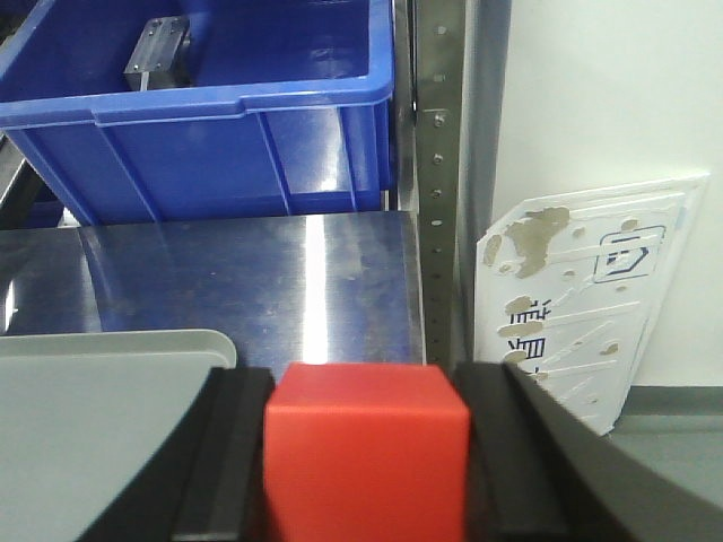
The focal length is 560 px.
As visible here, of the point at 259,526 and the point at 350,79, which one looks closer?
the point at 259,526

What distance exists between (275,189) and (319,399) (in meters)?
0.458

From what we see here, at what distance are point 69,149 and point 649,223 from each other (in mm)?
746

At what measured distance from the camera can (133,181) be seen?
1.711 ft

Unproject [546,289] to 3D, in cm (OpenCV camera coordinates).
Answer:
(28.8, 6.0, 88.0)

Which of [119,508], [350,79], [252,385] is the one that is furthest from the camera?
[350,79]

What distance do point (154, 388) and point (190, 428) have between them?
0.353 meters

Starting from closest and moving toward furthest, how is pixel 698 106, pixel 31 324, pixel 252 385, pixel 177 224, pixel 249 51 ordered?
pixel 252 385 < pixel 31 324 < pixel 177 224 < pixel 698 106 < pixel 249 51

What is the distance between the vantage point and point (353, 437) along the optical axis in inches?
3.51

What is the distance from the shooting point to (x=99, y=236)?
0.560 meters

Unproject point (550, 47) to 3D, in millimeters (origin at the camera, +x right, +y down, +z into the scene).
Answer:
(221, -238, 662)

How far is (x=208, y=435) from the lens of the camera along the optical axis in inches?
3.57

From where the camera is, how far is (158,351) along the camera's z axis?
1.424 feet

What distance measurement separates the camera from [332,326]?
44.3 cm

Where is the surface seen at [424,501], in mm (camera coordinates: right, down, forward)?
(10, 41, 91)

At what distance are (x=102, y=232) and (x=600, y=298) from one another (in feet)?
2.413

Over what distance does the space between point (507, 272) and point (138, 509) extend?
81.3 centimetres

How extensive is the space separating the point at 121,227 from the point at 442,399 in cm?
53.6

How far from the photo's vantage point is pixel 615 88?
0.690 metres

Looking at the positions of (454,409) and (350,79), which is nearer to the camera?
(454,409)

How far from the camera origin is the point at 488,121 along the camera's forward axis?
2.490ft

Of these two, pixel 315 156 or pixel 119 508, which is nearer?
pixel 119 508

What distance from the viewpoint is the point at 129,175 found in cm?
51.6
